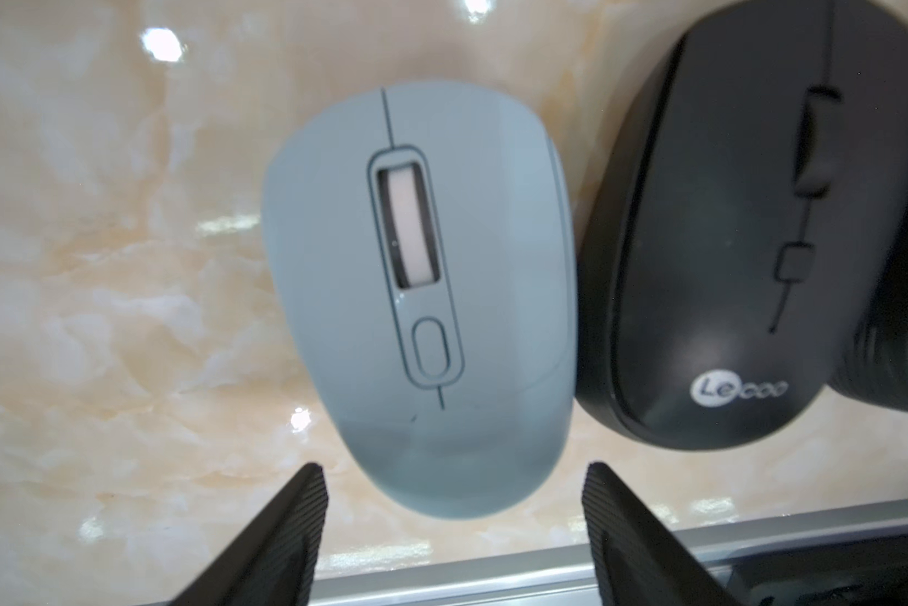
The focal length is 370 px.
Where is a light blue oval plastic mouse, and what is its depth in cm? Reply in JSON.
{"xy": [416, 219], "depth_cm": 6.3}
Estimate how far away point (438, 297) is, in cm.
6.4
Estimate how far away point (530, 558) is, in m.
0.158
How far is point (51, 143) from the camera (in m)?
0.078
